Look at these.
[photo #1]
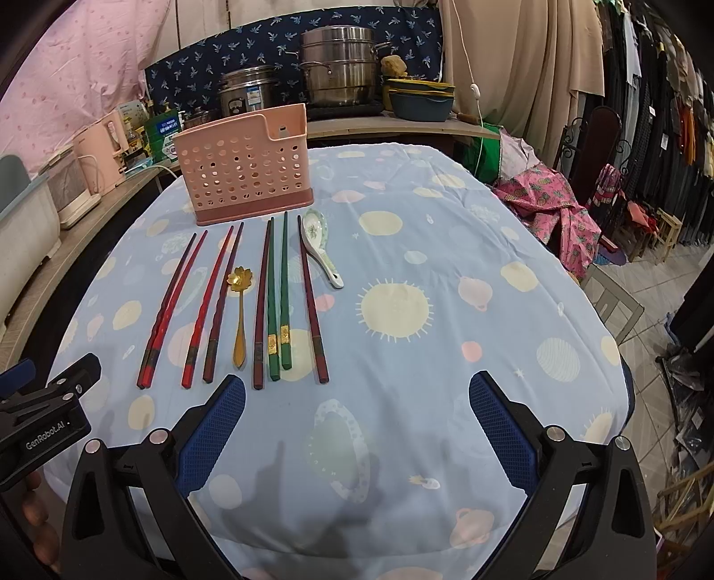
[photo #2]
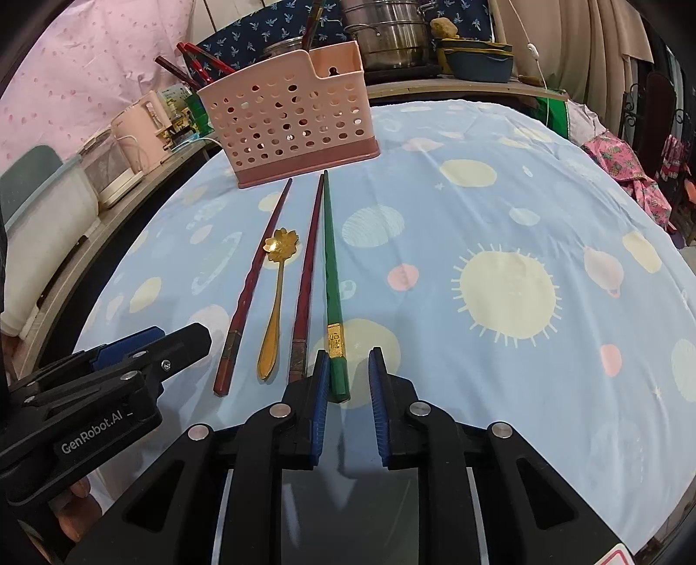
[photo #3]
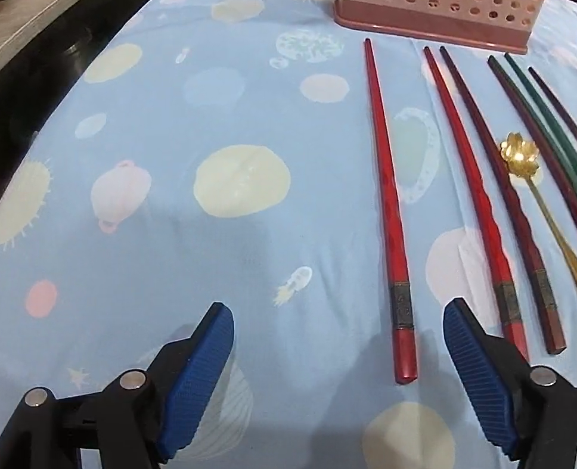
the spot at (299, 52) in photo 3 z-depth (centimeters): 23.7
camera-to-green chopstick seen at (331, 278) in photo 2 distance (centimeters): 16.4
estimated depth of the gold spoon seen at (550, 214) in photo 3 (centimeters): 15.8
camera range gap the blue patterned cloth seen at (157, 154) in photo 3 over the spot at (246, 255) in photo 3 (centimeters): 3.3
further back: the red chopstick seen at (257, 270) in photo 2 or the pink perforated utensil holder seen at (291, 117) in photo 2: pink perforated utensil holder
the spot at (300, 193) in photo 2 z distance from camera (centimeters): 25.3
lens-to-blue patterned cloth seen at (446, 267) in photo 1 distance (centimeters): 27.3
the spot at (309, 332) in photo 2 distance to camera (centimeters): 14.4
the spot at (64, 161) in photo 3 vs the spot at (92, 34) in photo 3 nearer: spot at (64, 161) in photo 3
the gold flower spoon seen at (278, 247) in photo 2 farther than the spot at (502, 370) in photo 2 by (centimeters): 8.5
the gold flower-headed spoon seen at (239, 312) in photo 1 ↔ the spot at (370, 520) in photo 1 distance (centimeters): 20.3
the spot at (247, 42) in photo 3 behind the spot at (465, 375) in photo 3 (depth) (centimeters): 15.2
